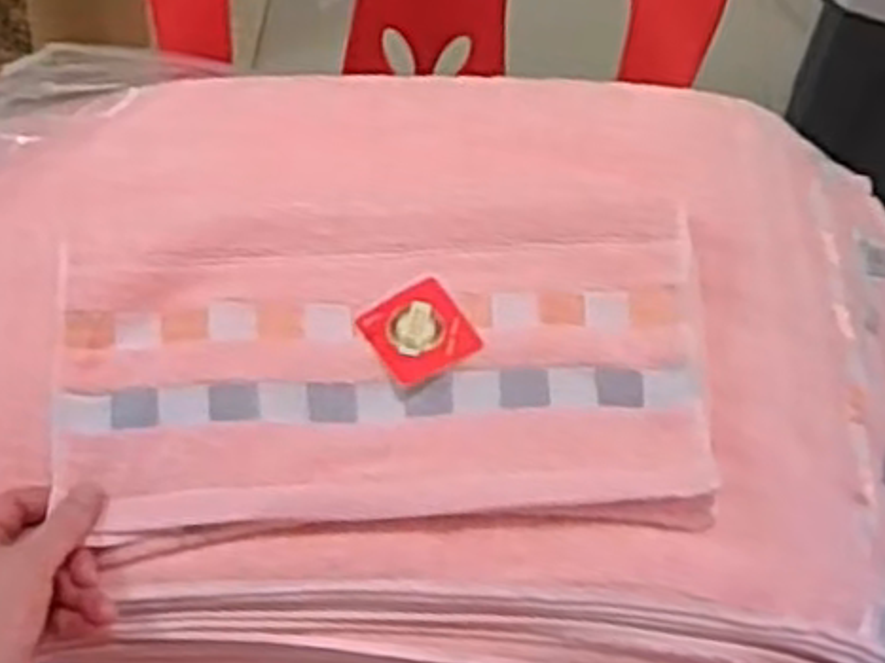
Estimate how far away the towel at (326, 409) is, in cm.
63.6
